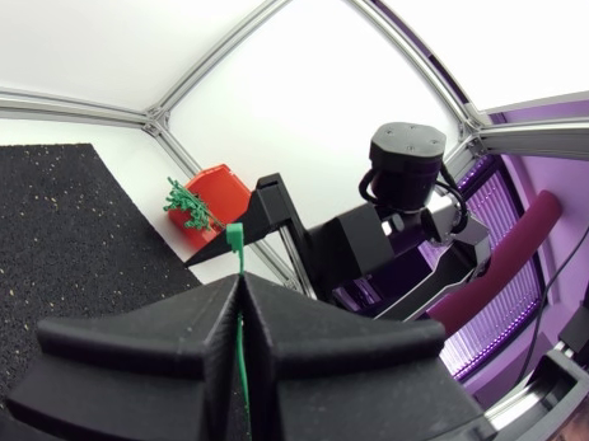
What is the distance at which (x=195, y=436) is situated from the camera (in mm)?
27

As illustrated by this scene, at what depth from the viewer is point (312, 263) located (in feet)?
0.701

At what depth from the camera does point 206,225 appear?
45.5cm

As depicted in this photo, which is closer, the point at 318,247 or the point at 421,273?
the point at 318,247

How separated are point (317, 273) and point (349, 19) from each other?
0.838m

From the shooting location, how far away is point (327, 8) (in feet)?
2.339

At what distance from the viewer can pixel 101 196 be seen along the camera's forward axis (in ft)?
1.270

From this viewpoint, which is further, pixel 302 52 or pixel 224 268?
pixel 302 52

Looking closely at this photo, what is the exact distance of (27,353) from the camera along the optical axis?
0.150m

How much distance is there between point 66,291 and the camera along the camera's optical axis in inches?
9.24

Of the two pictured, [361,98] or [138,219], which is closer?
[138,219]

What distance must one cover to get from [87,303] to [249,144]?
654 mm

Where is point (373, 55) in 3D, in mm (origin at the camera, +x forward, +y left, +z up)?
(745, -258, 483)

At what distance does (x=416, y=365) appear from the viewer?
0.043m

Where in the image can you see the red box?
[207,197]

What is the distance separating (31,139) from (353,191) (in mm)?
795

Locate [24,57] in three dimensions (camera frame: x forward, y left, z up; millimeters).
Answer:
(247, 414, 260)

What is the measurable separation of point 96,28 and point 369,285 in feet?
6.881
